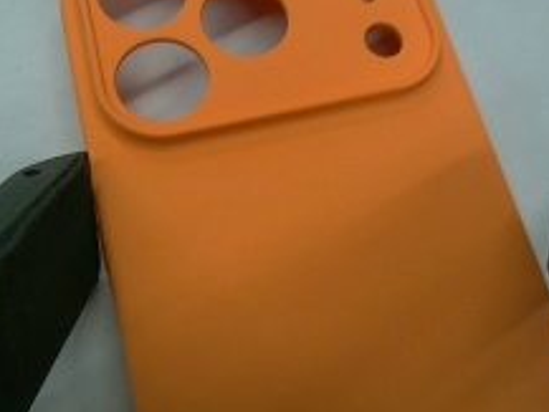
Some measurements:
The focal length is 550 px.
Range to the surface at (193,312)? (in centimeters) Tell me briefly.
From the lens, the surface at (193,312) is about 9.2 cm away.

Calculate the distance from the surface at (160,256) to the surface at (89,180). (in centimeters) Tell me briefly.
Measured point to point, the surface at (160,256) and the surface at (89,180) are 1.7 cm apart.

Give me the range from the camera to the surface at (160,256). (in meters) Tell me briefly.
The surface at (160,256) sits 0.093 m from the camera.

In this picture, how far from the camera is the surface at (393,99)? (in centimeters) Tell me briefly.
Seen from the camera, the surface at (393,99) lies at a depth of 10.5 cm.

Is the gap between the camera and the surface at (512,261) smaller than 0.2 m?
yes

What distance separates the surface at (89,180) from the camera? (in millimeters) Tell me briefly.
In this image, the depth of the surface at (89,180) is roughly 91 mm.

